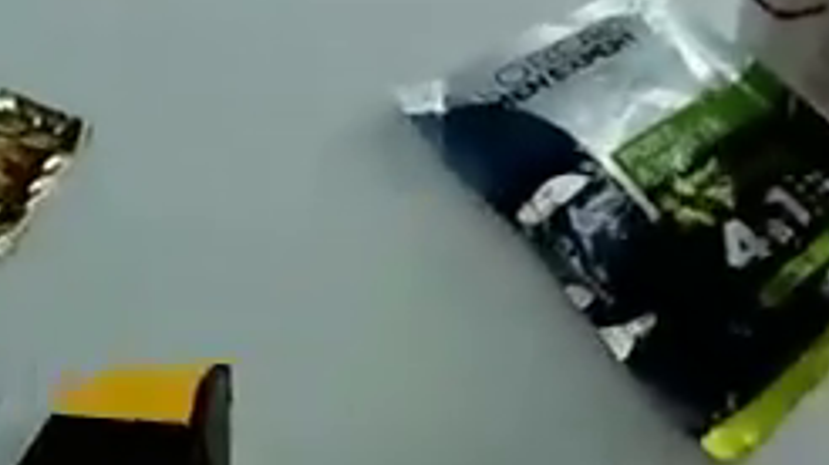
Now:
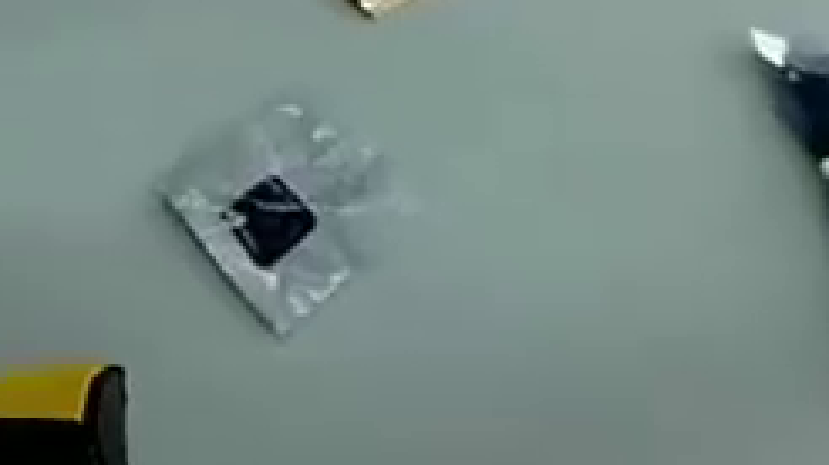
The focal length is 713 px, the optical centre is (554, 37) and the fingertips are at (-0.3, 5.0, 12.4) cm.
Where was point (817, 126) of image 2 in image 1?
[503, 170]
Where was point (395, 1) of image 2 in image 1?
[17, 229]
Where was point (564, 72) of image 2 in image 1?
[193, 235]
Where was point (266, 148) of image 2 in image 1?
out of view
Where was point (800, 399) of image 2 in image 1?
out of view
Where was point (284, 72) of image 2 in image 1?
out of view
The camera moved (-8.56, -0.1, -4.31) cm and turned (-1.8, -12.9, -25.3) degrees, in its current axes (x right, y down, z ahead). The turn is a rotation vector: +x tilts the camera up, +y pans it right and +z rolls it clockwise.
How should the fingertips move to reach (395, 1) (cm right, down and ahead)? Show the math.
In image 1: (17, 229)
Lens distortion: too large to triangulate
Depth by eye ≈ 26.6 cm
Right of the camera = (x - centre x) · depth / focal length = (395 - 554) · 26.6 / 713 = -5.9 cm
Down from the camera = (y - centre y) · depth / focal length = (1 - 37) · 26.6 / 713 = -1.3 cm
Offset = (right, down, depth) - fingertips = (-5.9, -1.3, 26.6) - (-0.3, 5.0, 12.4) = (-5.6, -6.3, 14.2) cm
Between the fingers? no
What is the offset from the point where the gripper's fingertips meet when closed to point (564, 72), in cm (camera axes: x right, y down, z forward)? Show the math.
In image 1: (193, 235)
Lens distortion: too large to triangulate
Depth by eye ≈ 26.1 cm
Right of the camera = (x - centre x) · depth / focal length = (564 - 554) · 26.1 / 713 = 0.4 cm
Down from the camera = (y - centre y) · depth / focal length = (72 - 37) · 26.1 / 713 = 1.3 cm
Offset = (right, down, depth) - fingertips = (0.4, 1.3, 26.1) - (-0.3, 5.0, 12.4) = (0.7, -3.7, 13.7) cm
Between the fingers? no
